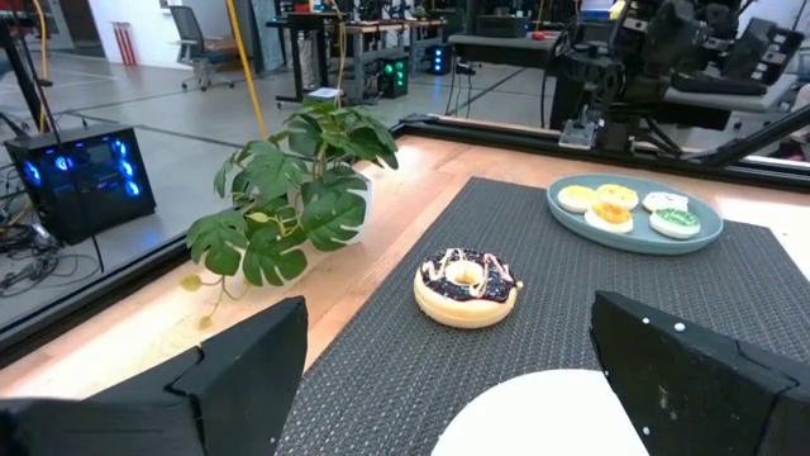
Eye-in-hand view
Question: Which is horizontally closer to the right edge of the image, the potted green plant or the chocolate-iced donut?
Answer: The chocolate-iced donut.

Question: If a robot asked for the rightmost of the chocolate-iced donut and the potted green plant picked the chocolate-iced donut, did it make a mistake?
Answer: No.

